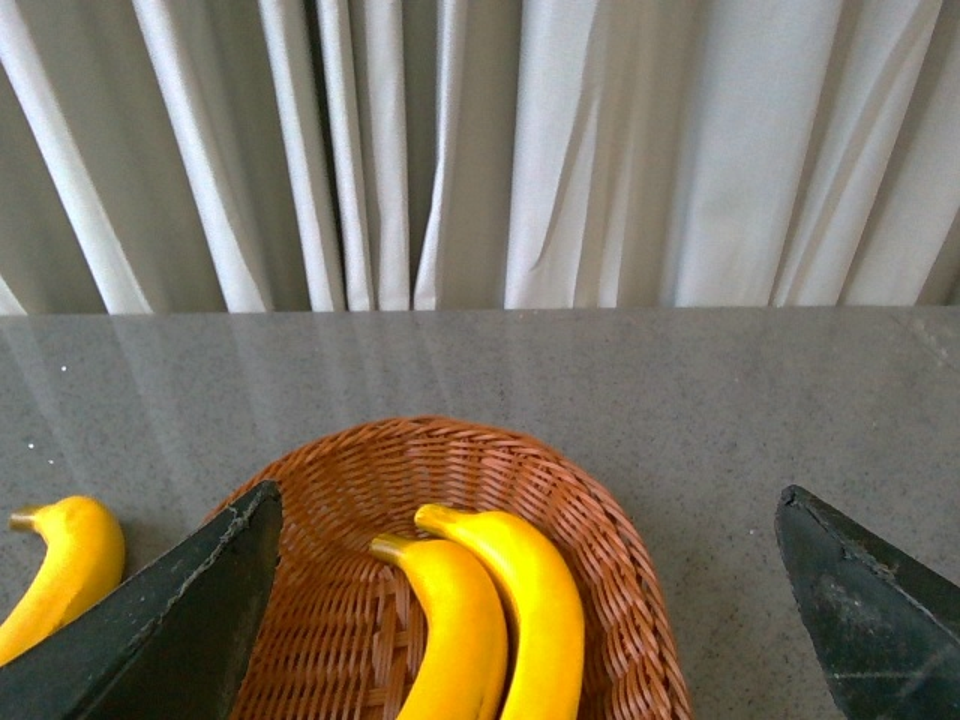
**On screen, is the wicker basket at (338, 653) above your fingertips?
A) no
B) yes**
A

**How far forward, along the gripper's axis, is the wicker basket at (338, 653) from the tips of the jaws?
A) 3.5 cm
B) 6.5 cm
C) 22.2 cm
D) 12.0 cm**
D

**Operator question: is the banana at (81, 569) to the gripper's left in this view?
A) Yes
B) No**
A

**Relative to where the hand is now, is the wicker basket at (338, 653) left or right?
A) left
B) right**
A

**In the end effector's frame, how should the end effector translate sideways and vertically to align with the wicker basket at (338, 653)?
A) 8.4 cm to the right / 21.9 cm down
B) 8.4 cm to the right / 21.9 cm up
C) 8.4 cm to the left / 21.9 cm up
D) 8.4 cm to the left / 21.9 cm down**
D

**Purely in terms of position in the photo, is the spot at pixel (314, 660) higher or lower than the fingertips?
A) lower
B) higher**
A

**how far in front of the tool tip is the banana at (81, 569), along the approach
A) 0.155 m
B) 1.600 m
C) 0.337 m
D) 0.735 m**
A

